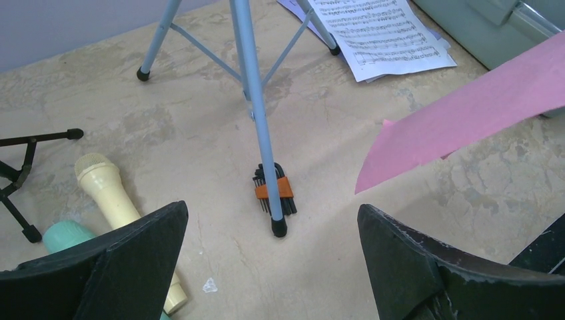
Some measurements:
What is the depth value of the spot at pixel (0, 222)?
A) 37 cm
B) 20 cm
C) 5 cm
D) 10 cm
=> A
depth from camera for the spot at pixel (36, 168)
A) 66 cm
B) 26 cm
C) 16 cm
D) 42 cm
=> D
For this photo, is the spot at pixel (390, 273) or the spot at pixel (355, 25) closer to the camera?
A) the spot at pixel (390, 273)
B) the spot at pixel (355, 25)
=> A
Please tell me whether the spot at pixel (118, 126) or the spot at pixel (109, 50) is farther from the camera.
A) the spot at pixel (109, 50)
B) the spot at pixel (118, 126)
=> A
Along the viewing direction, how far away is the spot at pixel (143, 79)?
A) 50 cm
B) 27 cm
=> A
